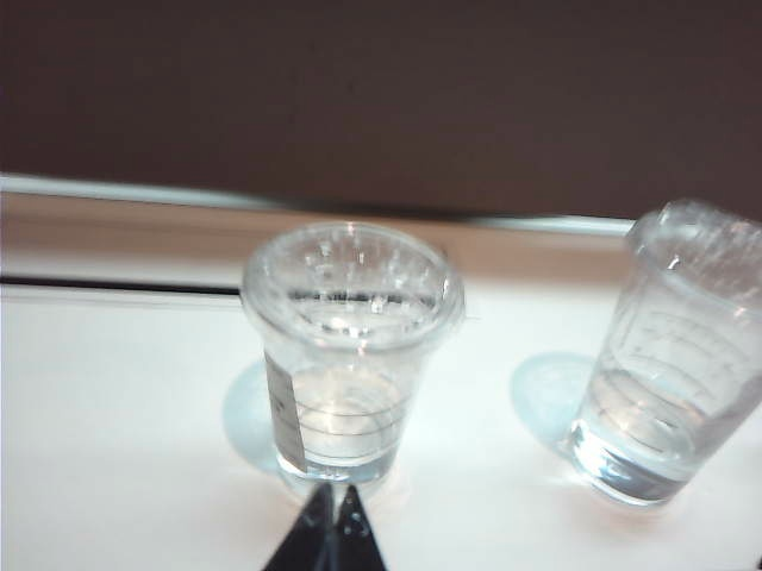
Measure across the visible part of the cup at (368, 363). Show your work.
Actual size ≈ 13.7 cm
Edge pixels: (336, 223), (391, 464)
Size in the image = √((391 - 336)² + (464 - 223)²) = 247 px
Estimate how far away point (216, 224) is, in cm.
50.8
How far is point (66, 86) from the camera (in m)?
0.45
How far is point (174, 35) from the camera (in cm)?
43.3
